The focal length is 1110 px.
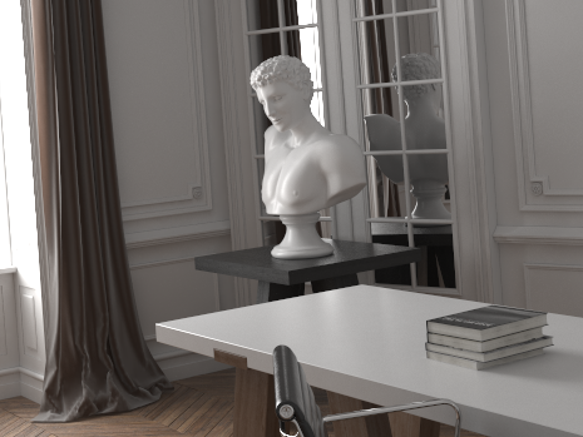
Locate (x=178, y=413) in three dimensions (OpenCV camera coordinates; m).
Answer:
(-0.54, 0.93, 5.38)

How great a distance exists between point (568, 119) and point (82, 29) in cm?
241

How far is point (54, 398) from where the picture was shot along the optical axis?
5.45m

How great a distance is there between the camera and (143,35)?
19.2ft

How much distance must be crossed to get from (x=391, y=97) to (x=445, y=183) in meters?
0.50

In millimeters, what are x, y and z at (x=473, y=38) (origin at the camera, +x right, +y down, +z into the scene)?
(827, -825, 5074)

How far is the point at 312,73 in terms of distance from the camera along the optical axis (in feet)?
18.6

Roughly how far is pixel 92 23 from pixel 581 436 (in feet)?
12.8

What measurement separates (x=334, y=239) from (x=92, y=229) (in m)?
1.21

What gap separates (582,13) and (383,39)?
0.98m

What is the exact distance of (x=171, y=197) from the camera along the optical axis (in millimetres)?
5990

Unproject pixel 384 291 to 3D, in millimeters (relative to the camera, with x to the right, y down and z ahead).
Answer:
(332, 259, 4080)

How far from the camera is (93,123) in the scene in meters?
5.53

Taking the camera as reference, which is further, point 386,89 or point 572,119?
point 386,89

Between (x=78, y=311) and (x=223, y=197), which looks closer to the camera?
(x=78, y=311)

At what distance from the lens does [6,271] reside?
5.76m

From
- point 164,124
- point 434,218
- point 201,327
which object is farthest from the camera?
point 164,124

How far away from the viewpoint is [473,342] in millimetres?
2886

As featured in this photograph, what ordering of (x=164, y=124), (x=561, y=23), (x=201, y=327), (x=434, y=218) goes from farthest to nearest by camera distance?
1. (x=164, y=124)
2. (x=434, y=218)
3. (x=561, y=23)
4. (x=201, y=327)

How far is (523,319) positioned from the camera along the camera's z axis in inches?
116

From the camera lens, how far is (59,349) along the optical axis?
5447 mm

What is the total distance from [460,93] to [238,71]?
1350 mm

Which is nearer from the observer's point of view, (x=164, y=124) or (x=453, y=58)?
(x=453, y=58)
